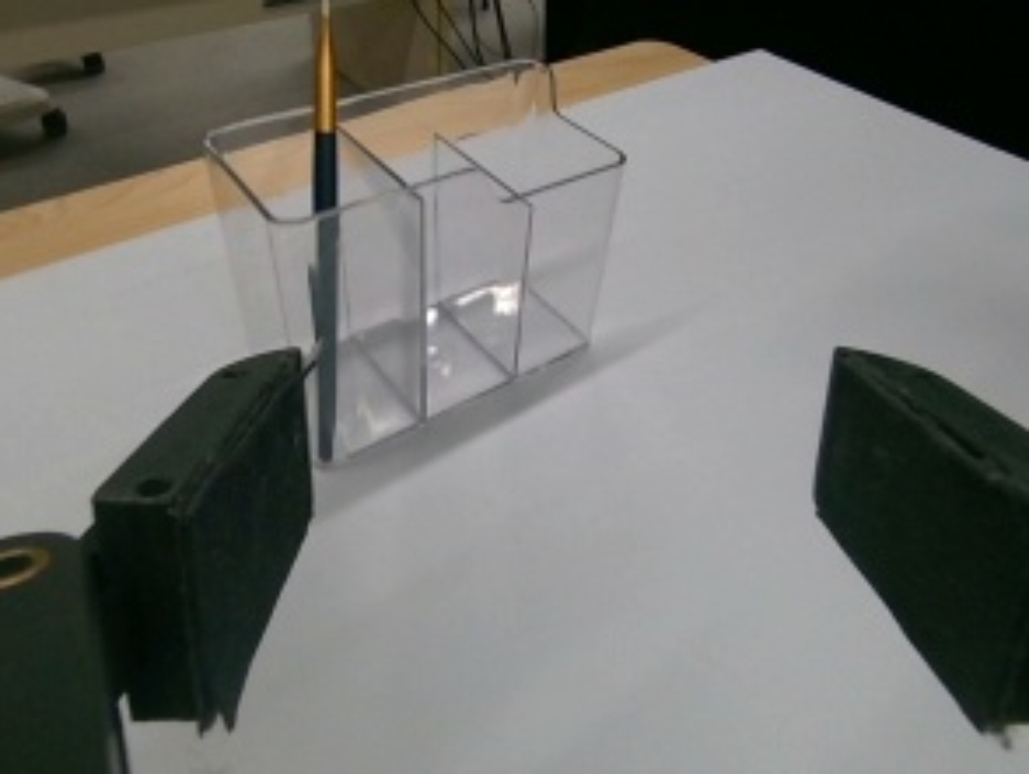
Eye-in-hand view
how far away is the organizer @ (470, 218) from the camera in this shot The organizer @ (470, 218) sits about 23.0 centimetres away.
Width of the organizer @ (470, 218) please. I'd estimate 13.1 centimetres.
